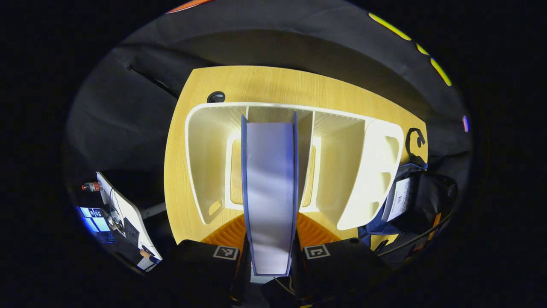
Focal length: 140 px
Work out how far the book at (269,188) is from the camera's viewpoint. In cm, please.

9.3

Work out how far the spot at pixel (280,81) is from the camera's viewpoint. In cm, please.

31.8

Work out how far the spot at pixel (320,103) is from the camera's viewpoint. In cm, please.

32.4

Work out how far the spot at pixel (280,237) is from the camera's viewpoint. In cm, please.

9.3

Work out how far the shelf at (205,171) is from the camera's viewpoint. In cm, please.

20.2

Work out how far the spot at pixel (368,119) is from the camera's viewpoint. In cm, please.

14.2

